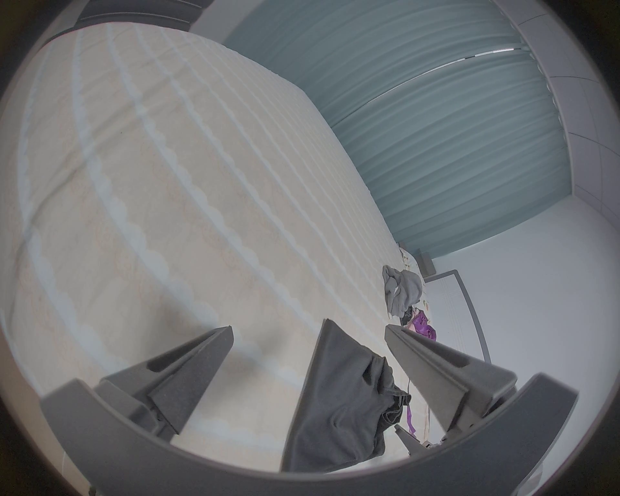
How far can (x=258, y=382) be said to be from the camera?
0.13m

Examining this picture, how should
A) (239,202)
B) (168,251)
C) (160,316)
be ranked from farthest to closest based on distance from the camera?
(239,202) → (168,251) → (160,316)

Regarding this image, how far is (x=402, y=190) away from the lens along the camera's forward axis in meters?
1.38

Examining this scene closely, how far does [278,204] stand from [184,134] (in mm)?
164

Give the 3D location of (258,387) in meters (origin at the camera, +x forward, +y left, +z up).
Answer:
(0.125, 0.048, -0.131)

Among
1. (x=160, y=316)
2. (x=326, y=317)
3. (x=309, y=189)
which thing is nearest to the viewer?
(x=160, y=316)

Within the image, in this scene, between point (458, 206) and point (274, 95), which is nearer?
point (274, 95)

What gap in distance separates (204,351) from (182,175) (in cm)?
16.9

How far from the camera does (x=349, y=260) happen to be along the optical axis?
393 mm

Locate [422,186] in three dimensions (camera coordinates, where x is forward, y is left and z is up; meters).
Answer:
(1.286, -1.025, 0.560)

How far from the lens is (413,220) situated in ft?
4.88

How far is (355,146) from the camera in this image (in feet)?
4.27

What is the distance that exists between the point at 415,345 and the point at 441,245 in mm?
1996

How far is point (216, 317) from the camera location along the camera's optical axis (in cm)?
12.7

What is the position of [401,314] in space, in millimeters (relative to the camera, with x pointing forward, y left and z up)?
(493, -305, -219)

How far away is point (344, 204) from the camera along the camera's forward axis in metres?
0.52

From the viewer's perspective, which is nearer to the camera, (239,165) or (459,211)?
(239,165)

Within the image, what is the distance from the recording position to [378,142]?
121.7cm

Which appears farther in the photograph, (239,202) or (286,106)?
(286,106)

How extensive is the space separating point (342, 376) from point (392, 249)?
95.0 cm

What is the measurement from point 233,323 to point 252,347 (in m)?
0.03

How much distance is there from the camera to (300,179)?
13.39 inches

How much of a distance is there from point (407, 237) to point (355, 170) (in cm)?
99.2
